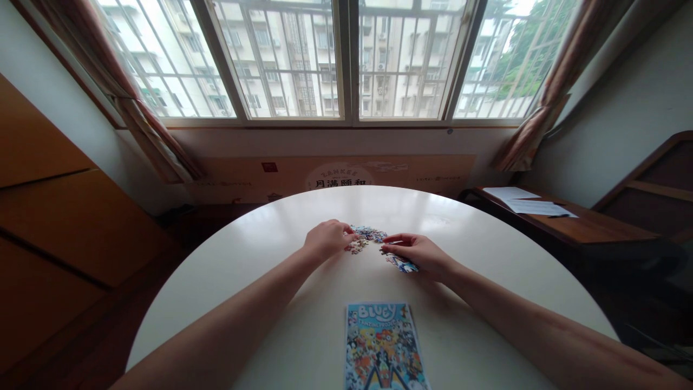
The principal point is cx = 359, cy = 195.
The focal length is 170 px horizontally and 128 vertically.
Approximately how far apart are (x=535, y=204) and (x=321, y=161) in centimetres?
153.3

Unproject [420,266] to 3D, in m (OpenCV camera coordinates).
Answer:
(0.104, 0.161, 0.294)

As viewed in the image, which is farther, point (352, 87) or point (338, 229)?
point (352, 87)

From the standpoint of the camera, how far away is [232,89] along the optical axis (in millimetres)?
1043

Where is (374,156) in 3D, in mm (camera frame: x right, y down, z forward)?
(129, -426, 1400)

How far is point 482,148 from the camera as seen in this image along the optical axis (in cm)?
147.3

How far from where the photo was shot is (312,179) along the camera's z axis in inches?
57.26

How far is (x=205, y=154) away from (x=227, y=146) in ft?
0.675

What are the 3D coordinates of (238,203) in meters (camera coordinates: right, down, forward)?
(-1.099, 0.098, 1.575)

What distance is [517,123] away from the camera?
134.8 centimetres

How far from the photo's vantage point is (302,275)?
27.2cm

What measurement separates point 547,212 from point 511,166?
599 millimetres

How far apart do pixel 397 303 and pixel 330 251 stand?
0.151m

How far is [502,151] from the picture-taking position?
144.3cm

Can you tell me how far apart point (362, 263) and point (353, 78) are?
136.7 centimetres

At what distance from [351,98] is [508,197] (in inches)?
55.56

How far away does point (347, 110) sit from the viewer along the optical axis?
1.186 metres

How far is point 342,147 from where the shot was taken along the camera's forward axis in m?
1.308

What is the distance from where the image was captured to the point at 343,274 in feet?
1.101
